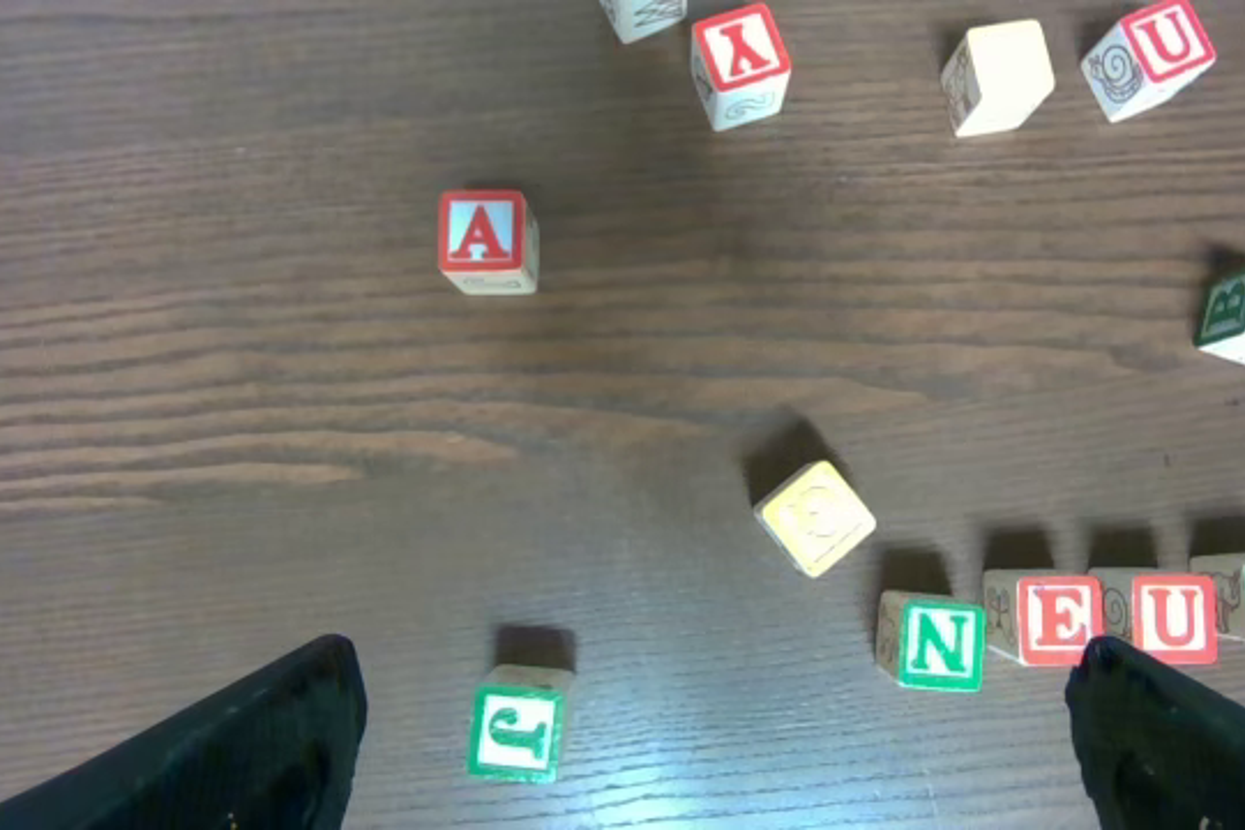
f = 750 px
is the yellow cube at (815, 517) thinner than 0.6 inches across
No
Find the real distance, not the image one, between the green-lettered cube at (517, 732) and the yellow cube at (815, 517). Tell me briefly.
Just about 4.8 inches.
